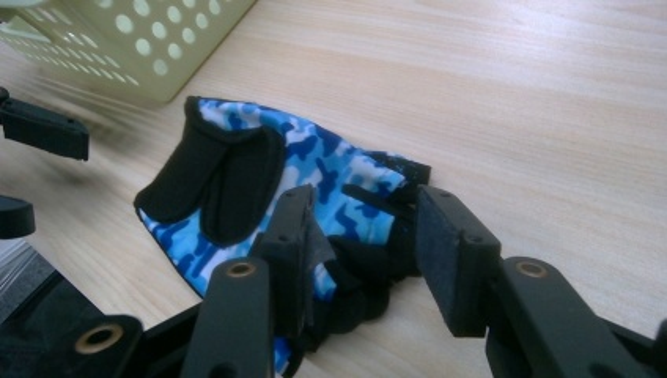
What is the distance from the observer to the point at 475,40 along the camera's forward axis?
0.615 ft

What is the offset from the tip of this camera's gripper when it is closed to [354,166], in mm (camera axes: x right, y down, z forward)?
(0, -15, 22)

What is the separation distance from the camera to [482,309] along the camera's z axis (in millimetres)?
72

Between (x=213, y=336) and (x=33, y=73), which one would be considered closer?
(x=213, y=336)

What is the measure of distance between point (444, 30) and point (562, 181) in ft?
0.364

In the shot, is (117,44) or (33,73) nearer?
(117,44)

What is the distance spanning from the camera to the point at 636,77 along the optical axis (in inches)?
5.98

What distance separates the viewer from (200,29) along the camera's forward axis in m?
0.230

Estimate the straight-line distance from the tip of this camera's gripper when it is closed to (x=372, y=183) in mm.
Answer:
21

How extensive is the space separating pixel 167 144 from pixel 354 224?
0.486 feet

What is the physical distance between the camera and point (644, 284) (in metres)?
0.114

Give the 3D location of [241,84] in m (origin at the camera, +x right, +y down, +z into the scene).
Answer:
(-0.060, -0.068, 0.223)

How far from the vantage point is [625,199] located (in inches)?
5.06

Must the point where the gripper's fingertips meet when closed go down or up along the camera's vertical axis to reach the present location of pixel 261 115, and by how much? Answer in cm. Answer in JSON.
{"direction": "up", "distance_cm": 3.9}

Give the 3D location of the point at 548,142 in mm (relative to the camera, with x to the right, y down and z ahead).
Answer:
(93, -20, 147)

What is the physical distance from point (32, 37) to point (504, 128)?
296 mm

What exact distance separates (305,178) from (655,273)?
0.414 ft

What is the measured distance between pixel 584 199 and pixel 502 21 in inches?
4.44

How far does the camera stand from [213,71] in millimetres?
238

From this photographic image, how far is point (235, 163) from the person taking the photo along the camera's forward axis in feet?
0.500

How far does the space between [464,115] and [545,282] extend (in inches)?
4.66

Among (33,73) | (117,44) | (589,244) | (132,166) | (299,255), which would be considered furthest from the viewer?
(33,73)

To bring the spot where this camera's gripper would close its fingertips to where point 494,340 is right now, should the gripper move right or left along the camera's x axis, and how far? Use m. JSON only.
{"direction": "right", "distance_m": 0.023}

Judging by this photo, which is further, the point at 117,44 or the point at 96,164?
the point at 96,164

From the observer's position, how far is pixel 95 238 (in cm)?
19.2

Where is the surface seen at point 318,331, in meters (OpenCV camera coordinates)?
(-0.004, 0.041, 0.098)

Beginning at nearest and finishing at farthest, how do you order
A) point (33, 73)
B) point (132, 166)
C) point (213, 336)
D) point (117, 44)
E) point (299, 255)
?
point (213, 336)
point (299, 255)
point (117, 44)
point (132, 166)
point (33, 73)
